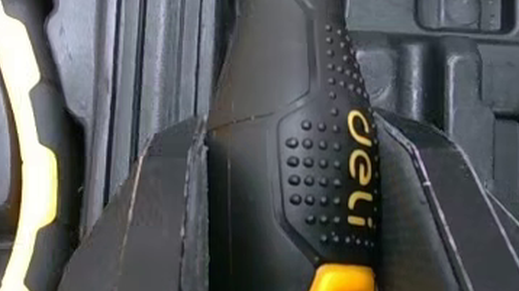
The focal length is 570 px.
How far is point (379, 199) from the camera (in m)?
0.081
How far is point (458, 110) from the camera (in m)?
0.126
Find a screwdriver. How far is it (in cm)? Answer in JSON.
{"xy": [284, 52], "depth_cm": 8.5}
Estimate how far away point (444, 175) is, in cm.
6.8
